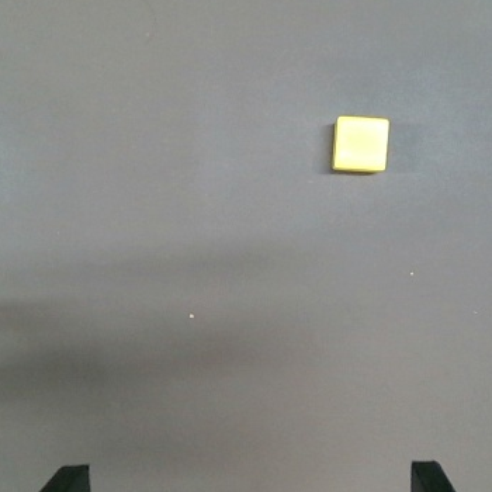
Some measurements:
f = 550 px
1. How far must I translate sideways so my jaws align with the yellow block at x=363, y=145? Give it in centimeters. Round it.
9 cm right.
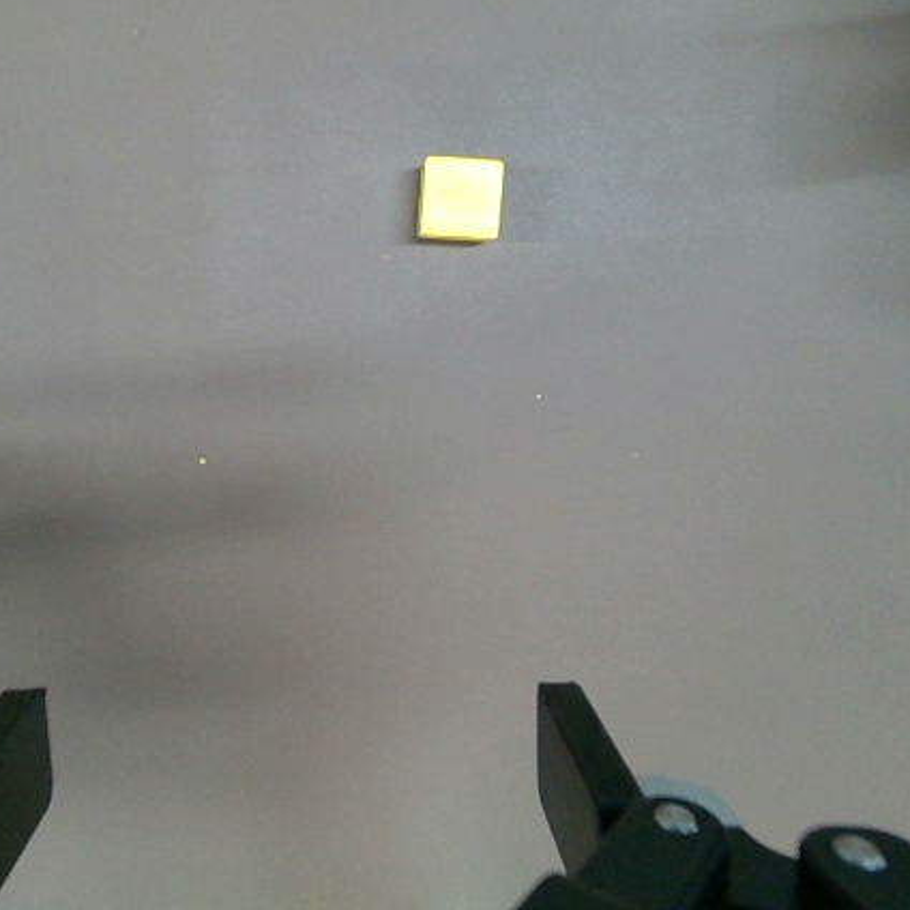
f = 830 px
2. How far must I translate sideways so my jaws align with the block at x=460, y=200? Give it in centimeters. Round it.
9 cm right.
